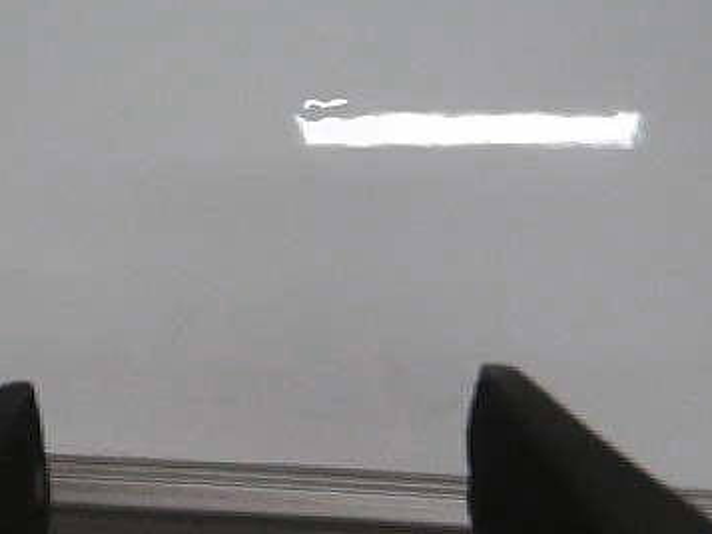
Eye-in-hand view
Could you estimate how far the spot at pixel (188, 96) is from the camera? 343 millimeters
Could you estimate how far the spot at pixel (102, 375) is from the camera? 357 millimeters
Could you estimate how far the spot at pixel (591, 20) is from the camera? 333 millimeters
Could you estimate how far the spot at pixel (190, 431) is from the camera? 358 millimeters
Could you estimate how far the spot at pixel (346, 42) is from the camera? 338 millimeters
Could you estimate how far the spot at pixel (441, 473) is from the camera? 356 millimeters
